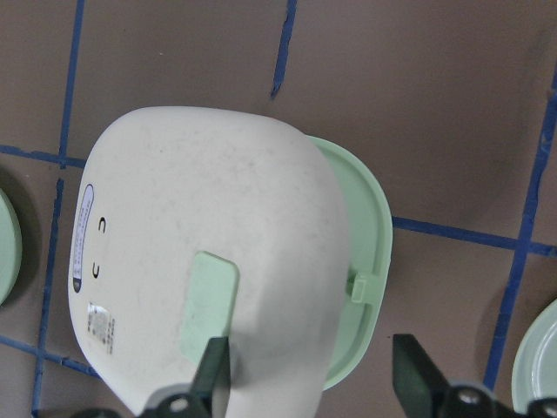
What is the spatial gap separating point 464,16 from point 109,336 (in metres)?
0.37

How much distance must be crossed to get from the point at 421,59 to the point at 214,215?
27.6 cm

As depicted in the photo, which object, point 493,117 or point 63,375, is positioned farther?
point 63,375

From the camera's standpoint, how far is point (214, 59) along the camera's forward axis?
16.17 inches

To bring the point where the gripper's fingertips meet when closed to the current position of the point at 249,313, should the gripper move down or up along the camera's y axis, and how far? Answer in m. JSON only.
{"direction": "up", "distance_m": 0.019}

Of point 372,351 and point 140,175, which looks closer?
point 140,175

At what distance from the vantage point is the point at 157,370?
18.6 centimetres

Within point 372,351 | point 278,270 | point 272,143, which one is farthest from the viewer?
point 372,351

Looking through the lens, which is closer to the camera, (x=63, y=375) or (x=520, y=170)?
(x=520, y=170)

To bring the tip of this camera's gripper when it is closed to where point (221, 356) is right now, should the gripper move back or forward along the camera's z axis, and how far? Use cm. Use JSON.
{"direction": "back", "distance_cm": 2.0}

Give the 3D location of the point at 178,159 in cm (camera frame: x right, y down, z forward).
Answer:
(-5.2, -2.3, 19.8)

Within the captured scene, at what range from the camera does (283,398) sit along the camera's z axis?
0.524 feet

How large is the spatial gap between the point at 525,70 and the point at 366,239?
0.24m

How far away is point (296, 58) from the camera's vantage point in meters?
0.39

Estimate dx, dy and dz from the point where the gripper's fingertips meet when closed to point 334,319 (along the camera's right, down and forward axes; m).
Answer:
(0.010, -0.013, 0.007)

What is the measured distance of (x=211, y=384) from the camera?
12.2 centimetres

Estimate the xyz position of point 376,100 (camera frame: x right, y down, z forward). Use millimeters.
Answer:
(86, -98, 372)

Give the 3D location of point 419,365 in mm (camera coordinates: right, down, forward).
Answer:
(44, 52, 131)

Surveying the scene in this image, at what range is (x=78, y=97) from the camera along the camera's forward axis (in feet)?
1.50

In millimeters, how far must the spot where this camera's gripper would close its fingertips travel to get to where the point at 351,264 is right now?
70

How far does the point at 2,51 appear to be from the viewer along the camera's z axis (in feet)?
1.58

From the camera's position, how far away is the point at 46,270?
48.2 centimetres

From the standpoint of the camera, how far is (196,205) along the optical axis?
7.19 inches

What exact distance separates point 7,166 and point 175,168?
40.6 cm

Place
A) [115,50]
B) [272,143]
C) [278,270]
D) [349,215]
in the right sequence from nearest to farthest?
[278,270] → [272,143] → [349,215] → [115,50]

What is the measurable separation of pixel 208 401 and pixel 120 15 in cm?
44.3

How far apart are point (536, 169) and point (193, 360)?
0.32 meters
